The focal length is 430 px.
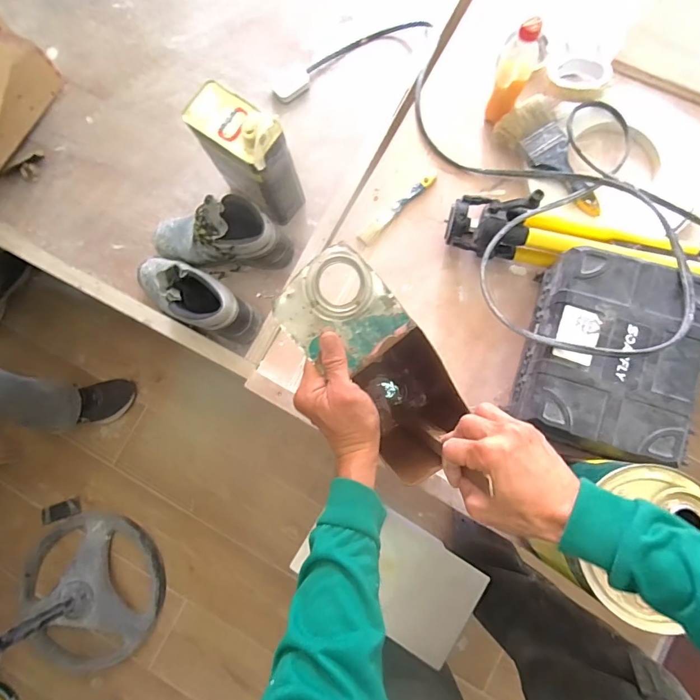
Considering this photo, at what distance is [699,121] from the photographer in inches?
28.52

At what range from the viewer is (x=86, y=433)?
1231 millimetres

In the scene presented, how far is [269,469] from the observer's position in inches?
47.90

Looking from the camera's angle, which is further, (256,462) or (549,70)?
(256,462)

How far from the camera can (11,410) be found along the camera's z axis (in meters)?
0.96

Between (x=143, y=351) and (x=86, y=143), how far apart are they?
55.7cm

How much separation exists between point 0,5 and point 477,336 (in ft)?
4.86

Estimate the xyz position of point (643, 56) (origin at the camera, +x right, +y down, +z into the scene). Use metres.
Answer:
(0.500, -0.501, 0.725)

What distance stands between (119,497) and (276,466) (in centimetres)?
47.3

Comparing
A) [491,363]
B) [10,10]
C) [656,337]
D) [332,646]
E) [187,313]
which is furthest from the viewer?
[10,10]

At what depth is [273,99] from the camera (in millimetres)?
980

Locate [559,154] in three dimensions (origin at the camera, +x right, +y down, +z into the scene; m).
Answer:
(0.341, -0.319, 0.693)

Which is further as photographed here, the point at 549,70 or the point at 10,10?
the point at 10,10

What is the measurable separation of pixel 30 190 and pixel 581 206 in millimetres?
1180

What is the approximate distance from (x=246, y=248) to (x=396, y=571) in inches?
27.41

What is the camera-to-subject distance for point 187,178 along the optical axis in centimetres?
97.1

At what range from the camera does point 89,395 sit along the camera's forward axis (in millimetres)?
1194

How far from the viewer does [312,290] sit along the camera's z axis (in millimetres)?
390

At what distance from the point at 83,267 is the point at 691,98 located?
1.23 m

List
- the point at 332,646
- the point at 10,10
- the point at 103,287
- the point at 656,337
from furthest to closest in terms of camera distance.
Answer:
the point at 10,10 > the point at 103,287 > the point at 656,337 > the point at 332,646

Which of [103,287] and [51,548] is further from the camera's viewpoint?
[51,548]

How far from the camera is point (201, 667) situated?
1156 millimetres

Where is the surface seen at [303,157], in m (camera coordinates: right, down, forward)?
(-0.107, -0.440, 0.970)
